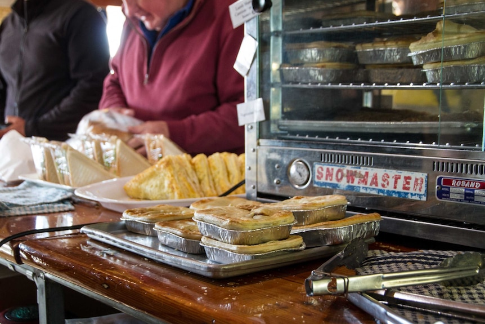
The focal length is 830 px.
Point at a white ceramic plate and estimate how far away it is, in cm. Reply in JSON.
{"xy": [119, 196], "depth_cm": 152.3}
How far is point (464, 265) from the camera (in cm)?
93.5
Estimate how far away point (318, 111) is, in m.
1.295
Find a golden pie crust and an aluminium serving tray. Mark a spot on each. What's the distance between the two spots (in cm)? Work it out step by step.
Golden pie crust: at (244, 217), depth ~ 99.8 cm
Aluminium serving tray: at (196, 260), depth ~ 99.9 cm
Difference in the image plane ~ 7.8 cm
Depth difference = 99.9 - 99.8 = 0.1 cm
Total distance = sqrt(difference in the image plane**2 + depth difference**2) = sqrt(7.8**2 + 0.1**2) = 7.8 cm
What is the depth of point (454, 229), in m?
1.085
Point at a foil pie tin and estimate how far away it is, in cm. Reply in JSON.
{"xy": [239, 256], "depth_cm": 97.7}
